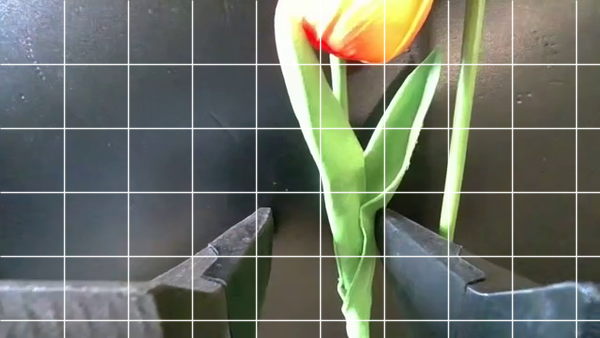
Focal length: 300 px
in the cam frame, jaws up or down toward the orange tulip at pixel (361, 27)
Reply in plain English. In the gripper's camera frame, the direction toward the orange tulip at pixel (361, 27) is up.
